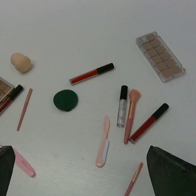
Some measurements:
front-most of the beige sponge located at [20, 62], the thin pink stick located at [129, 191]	The thin pink stick.
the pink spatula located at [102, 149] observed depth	16.5 inches.
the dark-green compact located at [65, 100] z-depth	18.5 inches.
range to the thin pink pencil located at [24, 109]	19.0 inches.
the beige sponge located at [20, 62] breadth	1.5 inches.
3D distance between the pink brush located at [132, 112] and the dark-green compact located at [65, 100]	5.5 inches.
